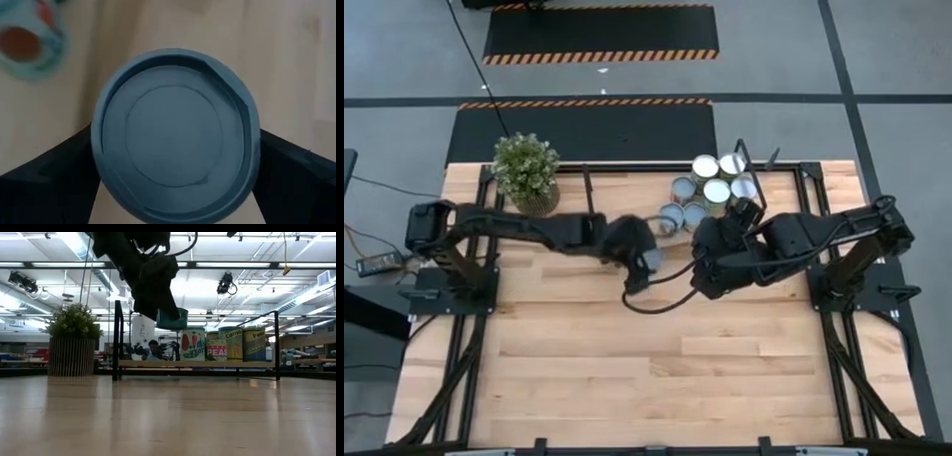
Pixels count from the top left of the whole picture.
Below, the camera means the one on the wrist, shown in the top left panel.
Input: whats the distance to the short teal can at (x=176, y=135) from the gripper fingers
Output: 1.9 centimetres, roughly.
